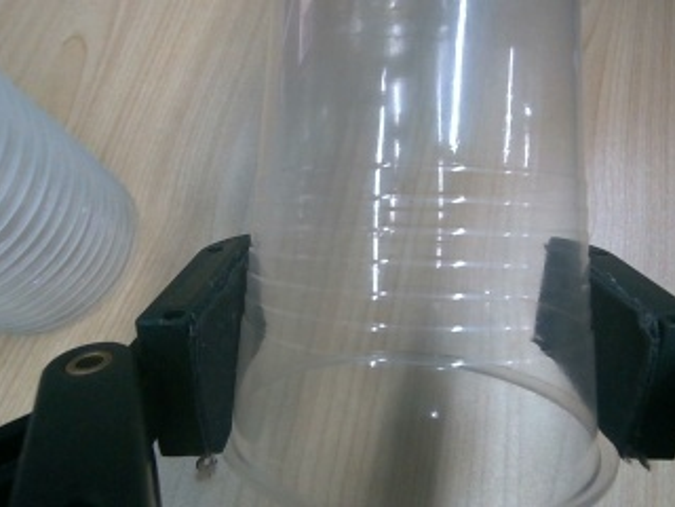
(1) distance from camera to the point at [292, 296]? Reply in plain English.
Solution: The depth is 90 mm.
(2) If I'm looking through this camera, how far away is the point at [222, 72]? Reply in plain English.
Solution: Roughly 203 mm.
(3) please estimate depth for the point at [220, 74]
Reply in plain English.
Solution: Looks like 202 mm.
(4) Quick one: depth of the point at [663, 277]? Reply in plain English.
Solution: The depth is 156 mm.
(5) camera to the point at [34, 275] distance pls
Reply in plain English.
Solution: 139 mm, roughly.
